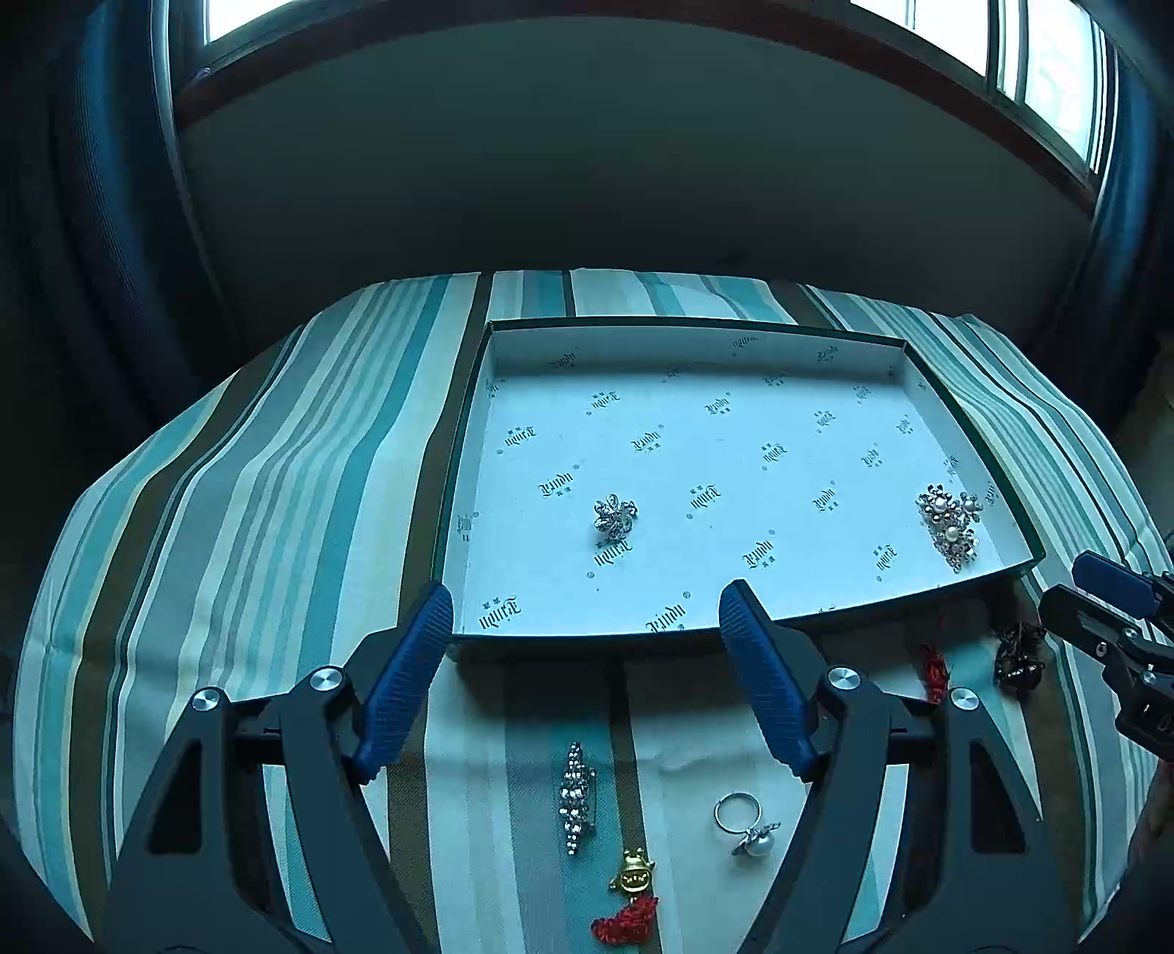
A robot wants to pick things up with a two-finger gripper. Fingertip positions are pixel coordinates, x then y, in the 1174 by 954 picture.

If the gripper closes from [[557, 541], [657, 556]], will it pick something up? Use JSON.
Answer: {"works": false, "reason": "slips"}

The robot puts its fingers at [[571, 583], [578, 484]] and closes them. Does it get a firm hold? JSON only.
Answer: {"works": false, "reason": "slips"}

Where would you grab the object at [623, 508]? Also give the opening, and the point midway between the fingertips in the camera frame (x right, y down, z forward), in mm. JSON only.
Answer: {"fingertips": [[605, 495], [622, 544]], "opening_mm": 30, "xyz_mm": [12, 20, 220]}

